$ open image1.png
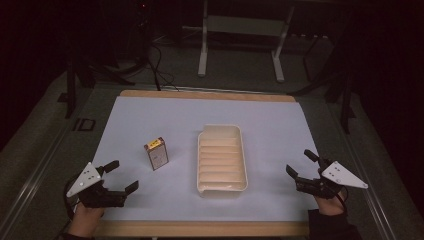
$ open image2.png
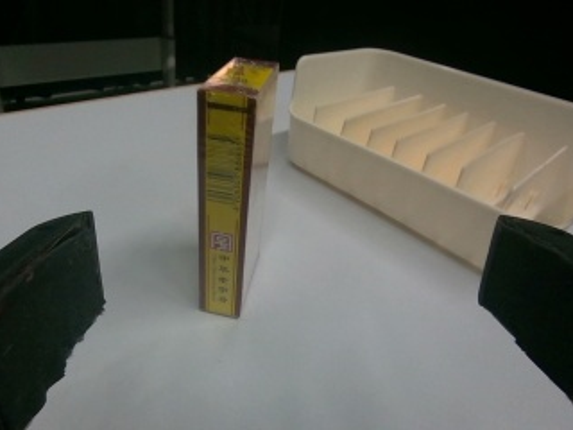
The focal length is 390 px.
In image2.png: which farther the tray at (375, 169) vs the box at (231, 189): the tray
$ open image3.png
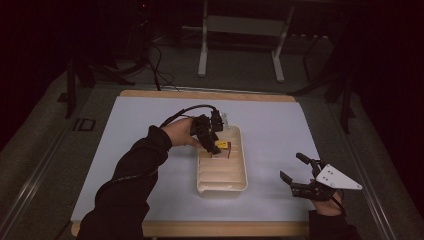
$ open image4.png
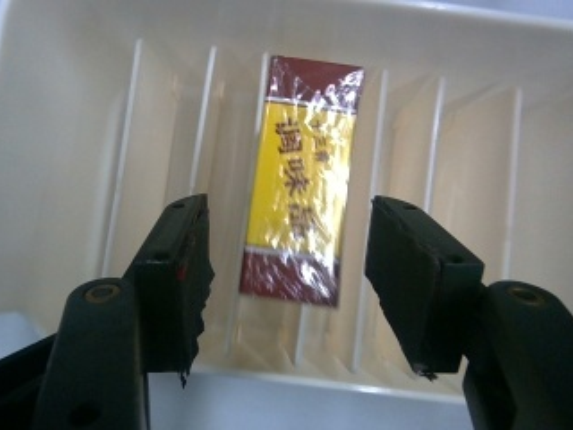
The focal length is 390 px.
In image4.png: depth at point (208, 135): 20.7 centimeters
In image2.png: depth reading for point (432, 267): 27.4 centimeters
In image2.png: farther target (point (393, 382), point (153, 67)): point (153, 67)
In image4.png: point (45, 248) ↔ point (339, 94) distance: 13.5 centimeters
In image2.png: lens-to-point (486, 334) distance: 23.1 centimeters
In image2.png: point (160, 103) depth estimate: 45.9 centimeters
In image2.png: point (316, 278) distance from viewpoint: 24.7 centimeters
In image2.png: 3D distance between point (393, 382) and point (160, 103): 39.9 centimeters
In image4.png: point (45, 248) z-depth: 15.3 centimeters
